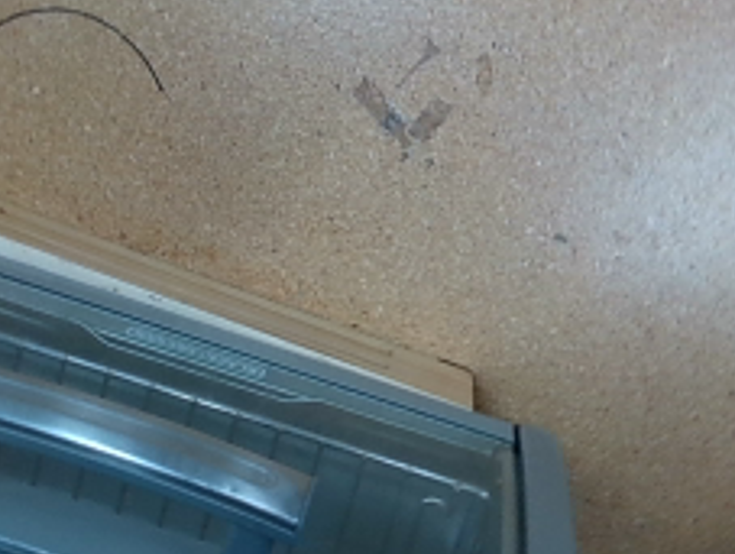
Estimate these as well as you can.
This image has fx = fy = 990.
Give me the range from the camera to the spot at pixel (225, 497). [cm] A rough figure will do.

approximately 27cm

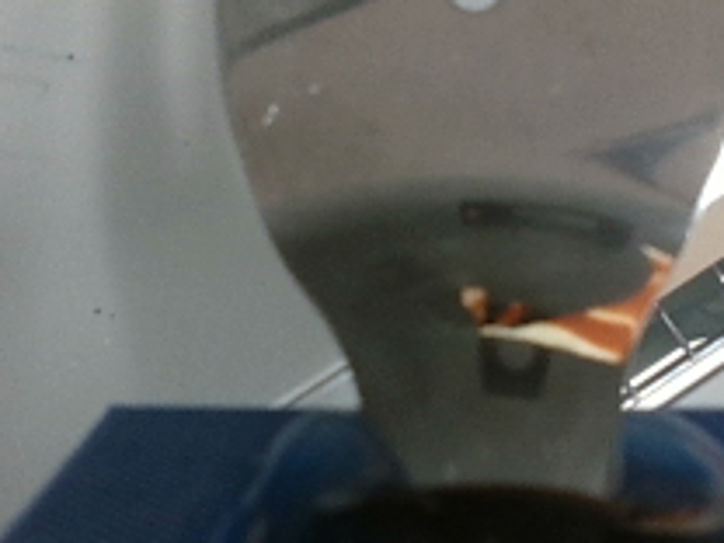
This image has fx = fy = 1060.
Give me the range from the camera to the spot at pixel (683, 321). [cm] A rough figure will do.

approximately 32cm

